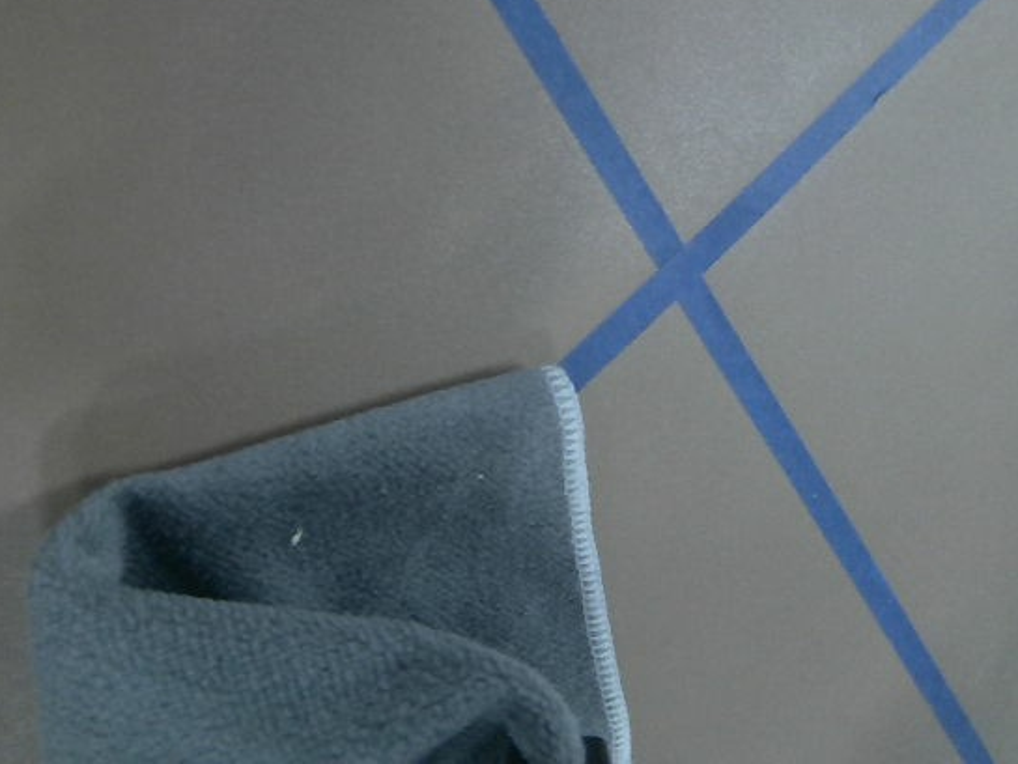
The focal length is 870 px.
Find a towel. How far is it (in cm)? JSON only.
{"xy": [367, 587], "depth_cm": 19.4}
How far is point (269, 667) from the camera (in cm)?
15.4
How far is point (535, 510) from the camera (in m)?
0.21
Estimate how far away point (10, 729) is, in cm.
17.2
